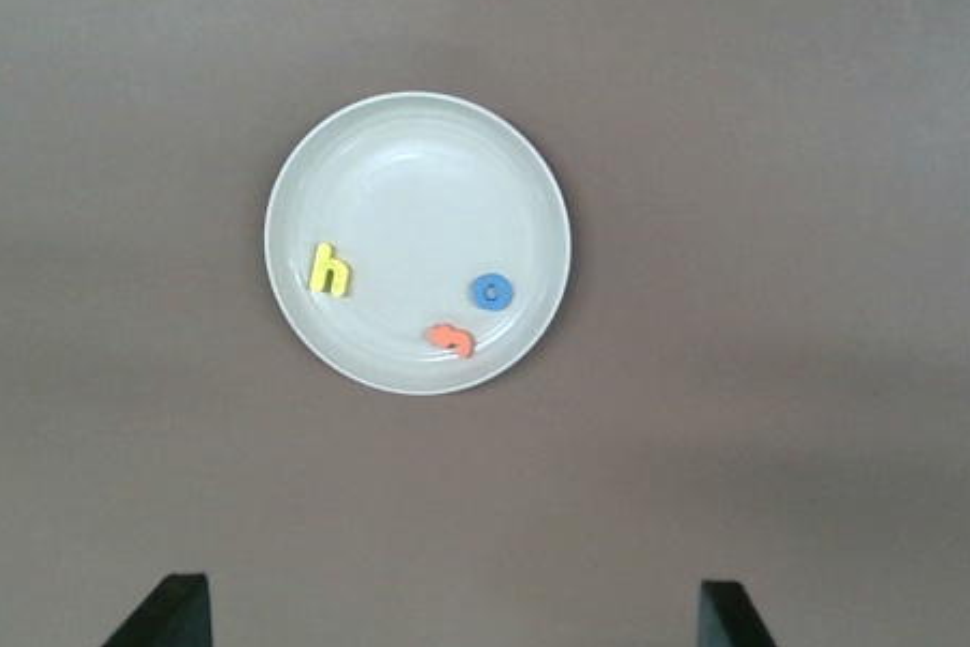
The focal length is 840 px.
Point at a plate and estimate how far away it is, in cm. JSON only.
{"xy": [418, 218], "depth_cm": 55.6}
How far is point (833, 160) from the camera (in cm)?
54.2
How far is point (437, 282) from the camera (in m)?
0.56
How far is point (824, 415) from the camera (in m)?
0.58
